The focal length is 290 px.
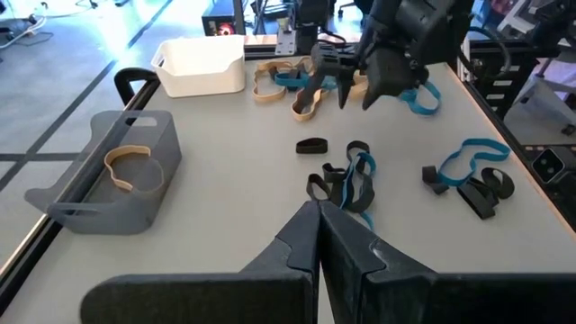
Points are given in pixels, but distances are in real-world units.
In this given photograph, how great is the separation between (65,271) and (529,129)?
2.029 m

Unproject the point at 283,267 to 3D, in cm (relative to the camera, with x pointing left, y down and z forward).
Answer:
(0.1, 2.1, 6.0)

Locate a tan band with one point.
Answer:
[135,171]

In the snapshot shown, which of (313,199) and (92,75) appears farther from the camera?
(92,75)

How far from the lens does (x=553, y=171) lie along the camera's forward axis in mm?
415

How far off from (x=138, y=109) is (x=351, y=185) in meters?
0.479

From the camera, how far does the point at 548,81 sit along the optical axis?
151.9cm

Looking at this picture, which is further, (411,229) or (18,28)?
(18,28)

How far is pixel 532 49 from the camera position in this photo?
0.676 metres

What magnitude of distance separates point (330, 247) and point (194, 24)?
12.353 feet

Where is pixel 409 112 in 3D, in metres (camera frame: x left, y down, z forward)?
(-0.238, -0.106, 0.580)

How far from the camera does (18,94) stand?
2365 millimetres

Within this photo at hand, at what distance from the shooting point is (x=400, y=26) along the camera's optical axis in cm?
34.8

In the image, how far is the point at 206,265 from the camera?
369mm

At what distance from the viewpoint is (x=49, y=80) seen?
2523 mm

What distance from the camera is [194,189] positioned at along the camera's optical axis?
1.508ft

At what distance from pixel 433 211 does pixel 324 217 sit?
1.239 feet

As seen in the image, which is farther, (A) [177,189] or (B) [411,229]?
(A) [177,189]
